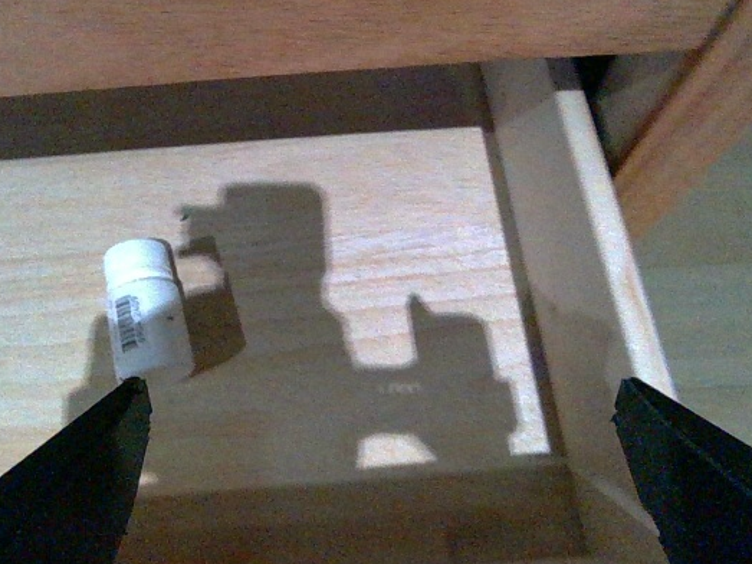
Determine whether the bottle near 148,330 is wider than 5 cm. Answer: No
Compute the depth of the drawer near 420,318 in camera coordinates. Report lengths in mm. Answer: 249 mm
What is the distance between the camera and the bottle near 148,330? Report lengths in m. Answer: 0.220 m
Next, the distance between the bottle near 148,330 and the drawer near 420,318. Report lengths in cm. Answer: 11.3 cm
